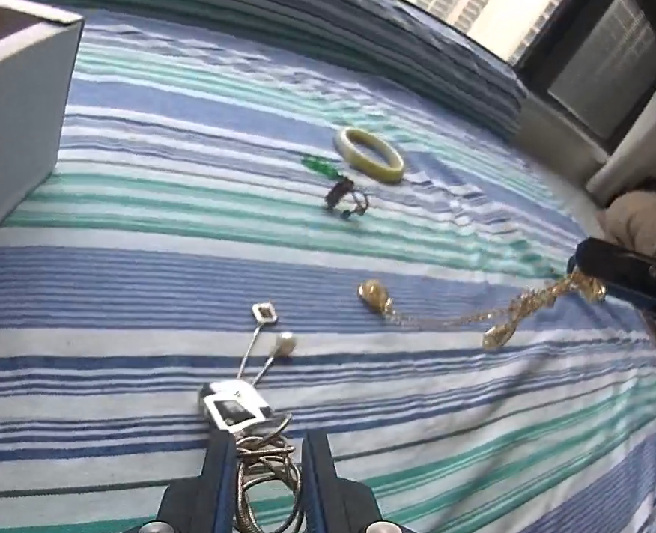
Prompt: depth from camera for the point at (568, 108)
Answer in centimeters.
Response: I'd say 106.4 cm.

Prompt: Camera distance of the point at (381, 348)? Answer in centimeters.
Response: I'd estimate 25.9 cm.

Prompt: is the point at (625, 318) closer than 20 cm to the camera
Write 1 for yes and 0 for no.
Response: 0

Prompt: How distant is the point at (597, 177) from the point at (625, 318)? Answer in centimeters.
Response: My estimate is 64.6 cm.

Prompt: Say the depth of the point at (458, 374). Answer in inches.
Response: That's 11.0 in.

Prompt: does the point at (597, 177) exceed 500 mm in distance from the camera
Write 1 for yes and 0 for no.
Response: 1

